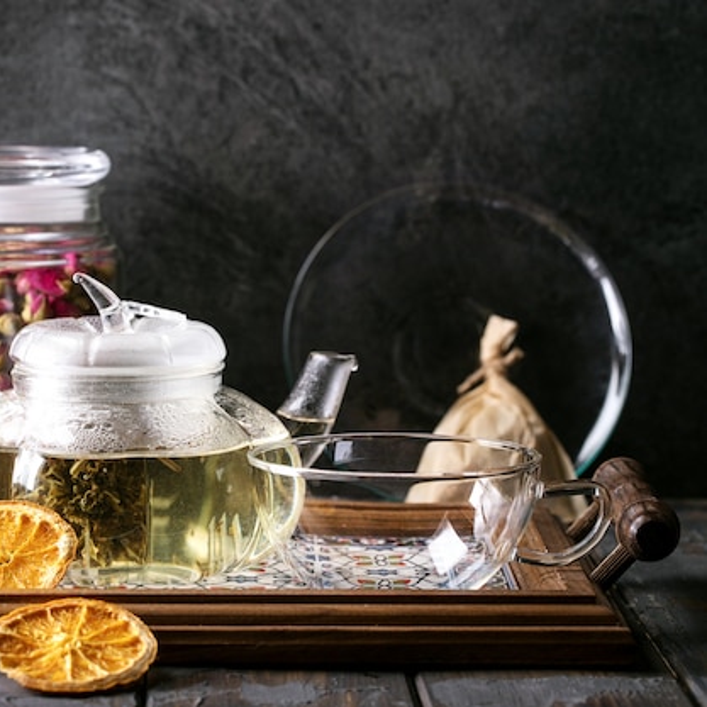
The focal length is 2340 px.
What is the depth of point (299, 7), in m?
1.09
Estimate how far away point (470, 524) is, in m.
0.87
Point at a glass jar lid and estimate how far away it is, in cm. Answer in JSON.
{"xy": [2, 185], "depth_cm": 101.2}
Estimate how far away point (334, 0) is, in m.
1.09
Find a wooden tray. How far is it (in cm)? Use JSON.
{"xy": [312, 619], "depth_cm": 82.4}
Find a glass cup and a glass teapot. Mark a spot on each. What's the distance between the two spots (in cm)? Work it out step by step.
Glass cup: at (412, 511), depth: about 92.6 cm
Glass teapot: at (119, 443), depth: about 86.5 cm
Offset in the image plane: about 11.8 cm
Depth offset = 92.6 - 86.5 = 6.1 cm
Total distance = sqrt(offset in the image plane^2 + depth offset^2) = sqrt(11.8^2 + 6.1^2) = 13.3 cm
